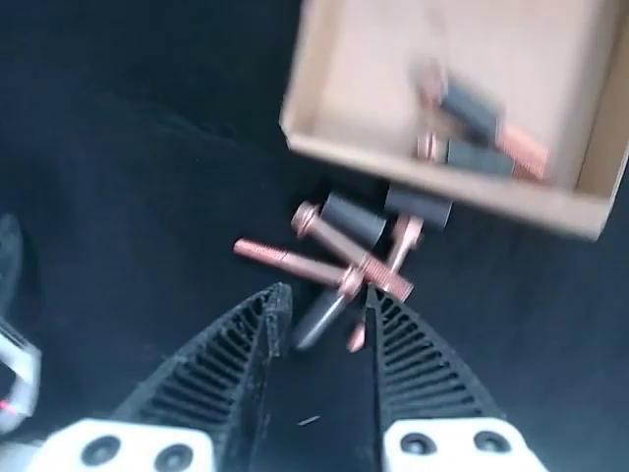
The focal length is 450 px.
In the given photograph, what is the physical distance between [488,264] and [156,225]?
201 millimetres

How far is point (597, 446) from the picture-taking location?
0.239 m

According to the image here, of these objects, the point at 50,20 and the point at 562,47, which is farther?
the point at 50,20

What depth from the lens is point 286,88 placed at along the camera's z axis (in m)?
0.270

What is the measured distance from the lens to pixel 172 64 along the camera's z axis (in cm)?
28.3

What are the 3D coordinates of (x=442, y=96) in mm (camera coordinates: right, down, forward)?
(72, -72, 242)

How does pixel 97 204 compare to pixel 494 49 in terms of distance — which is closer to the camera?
pixel 494 49

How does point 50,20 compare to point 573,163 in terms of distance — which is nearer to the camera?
point 573,163

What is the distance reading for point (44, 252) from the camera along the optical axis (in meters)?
0.298

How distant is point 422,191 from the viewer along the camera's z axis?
0.247 metres

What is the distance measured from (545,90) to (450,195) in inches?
2.83

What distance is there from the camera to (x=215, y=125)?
0.904ft

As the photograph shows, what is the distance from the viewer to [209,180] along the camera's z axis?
0.904 ft

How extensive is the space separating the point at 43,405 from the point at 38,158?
6.49 inches

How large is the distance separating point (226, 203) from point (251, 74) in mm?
80

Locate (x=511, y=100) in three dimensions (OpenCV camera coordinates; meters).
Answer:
(0.107, -0.068, 0.238)

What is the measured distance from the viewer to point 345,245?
252mm

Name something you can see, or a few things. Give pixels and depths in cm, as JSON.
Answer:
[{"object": "dark sleeve", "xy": [312, 323], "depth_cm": 25.8}]
